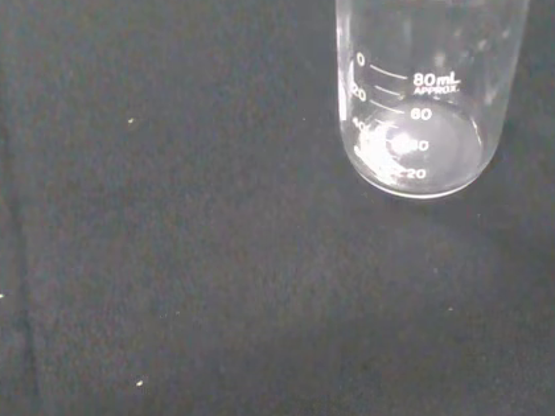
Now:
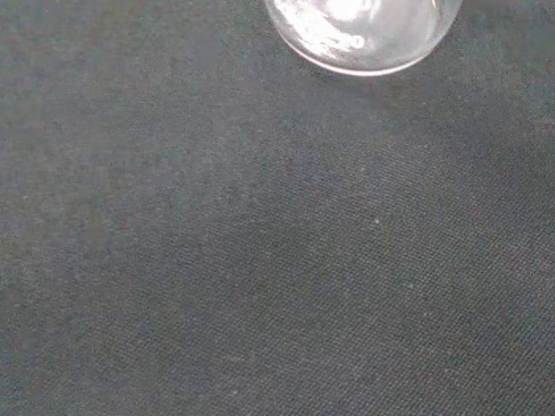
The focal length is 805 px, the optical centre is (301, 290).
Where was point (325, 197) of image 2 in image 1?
[407, 294]
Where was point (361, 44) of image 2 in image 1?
[423, 175]
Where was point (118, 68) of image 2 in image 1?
[237, 210]
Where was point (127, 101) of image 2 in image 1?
[247, 234]
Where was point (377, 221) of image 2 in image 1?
[451, 309]
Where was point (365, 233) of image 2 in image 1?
[442, 319]
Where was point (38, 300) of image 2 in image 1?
[195, 390]
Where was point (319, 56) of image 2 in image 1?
[390, 186]
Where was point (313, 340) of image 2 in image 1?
[410, 406]
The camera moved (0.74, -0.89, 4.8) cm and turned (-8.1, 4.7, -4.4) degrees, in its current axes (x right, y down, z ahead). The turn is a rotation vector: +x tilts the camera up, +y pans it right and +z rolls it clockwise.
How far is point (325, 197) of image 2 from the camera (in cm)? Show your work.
Match in image 1: (407, 294)
Lens distortion: small
Without the rotation = (407, 294) rotated by (8.1, -4.7, 4.4) degrees = (345, 186)
Disparity in x = 345 - 325 = 20 px
Pixels from centre = 345 - 301 = 44 px
Depth = (focal length · move right - pixels from centre · move ahead) / disparity = (805 · 0.74 - 44 · 4.8) / 20 = (595.7 - 211.2) / 20 = 384.5 / 20 = 19.2 cm
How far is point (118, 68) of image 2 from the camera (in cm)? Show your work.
Match in image 1: (237, 210)
Lens distortion: small
Without the rotation = (237, 210) rotated by (8.1, -4.7, 4.4) degrees = (179, 84)
Disparity in x = 179 - 118 = 61 px
Pixels from centre = 179 - 301 = -122 px
Depth = (focal length · move right - pixels from centre · move ahead) / disparity = (805 · 0.74 - (-122) · 4.8) / 61 = (595.7 - (-585.6)) / 61 = 1181.3 / 61 = 19.4 cm
